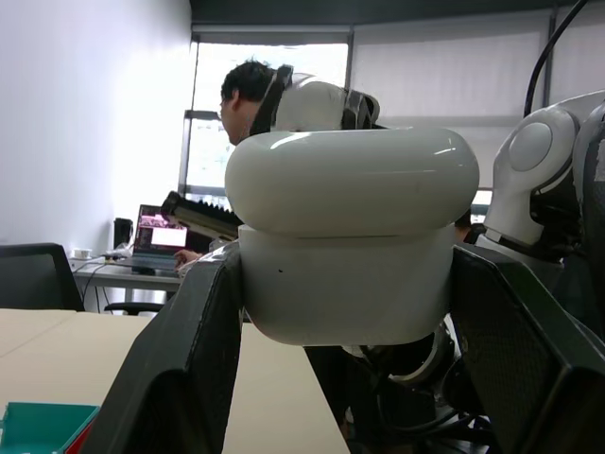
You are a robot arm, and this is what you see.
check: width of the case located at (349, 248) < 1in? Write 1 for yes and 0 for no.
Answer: 0
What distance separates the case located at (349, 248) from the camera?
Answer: 8.6cm
